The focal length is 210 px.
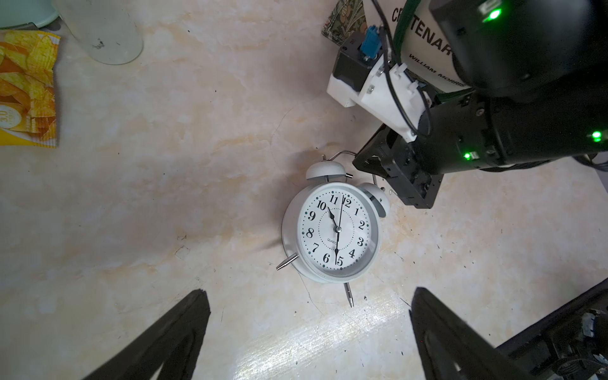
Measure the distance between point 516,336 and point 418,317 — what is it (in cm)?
38.3

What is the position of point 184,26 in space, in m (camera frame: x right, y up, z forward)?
(-0.176, 0.211, 0.307)

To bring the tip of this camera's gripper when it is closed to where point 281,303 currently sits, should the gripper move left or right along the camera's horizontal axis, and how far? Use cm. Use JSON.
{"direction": "left", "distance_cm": 3.0}

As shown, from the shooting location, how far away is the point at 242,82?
1.007ft

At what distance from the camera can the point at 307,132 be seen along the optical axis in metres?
0.313

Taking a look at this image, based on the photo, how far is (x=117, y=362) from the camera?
0.202 feet

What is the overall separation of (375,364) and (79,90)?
46.8cm

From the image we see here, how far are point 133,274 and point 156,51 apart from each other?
265mm

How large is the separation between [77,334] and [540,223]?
67.1 cm

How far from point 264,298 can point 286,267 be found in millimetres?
40

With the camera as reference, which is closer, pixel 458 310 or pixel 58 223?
pixel 58 223

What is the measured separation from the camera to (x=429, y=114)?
181 millimetres

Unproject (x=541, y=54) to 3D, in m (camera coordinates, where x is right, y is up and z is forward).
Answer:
(0.112, 0.057, 0.101)

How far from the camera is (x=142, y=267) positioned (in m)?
0.224

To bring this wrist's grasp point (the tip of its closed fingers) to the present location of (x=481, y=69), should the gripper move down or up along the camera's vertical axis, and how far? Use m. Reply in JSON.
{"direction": "up", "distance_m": 0.109}

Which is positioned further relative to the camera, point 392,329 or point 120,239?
point 392,329

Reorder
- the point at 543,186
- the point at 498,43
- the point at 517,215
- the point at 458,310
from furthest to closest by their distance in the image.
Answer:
1. the point at 543,186
2. the point at 517,215
3. the point at 458,310
4. the point at 498,43

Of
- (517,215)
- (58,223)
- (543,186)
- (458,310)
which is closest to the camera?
(58,223)

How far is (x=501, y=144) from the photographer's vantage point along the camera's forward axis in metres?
0.144

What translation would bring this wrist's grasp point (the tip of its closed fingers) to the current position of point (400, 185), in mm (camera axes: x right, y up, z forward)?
(89, 48, 107)

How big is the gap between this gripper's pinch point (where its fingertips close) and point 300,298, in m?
0.178

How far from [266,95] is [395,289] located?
31.2 centimetres

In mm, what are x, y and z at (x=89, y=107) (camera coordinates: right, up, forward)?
(-256, 82, 249)

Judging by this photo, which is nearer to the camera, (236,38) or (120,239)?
(120,239)

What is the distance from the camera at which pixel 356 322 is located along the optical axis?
0.862ft

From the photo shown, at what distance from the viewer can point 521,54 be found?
0.104m

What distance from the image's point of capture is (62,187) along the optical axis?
0.735ft
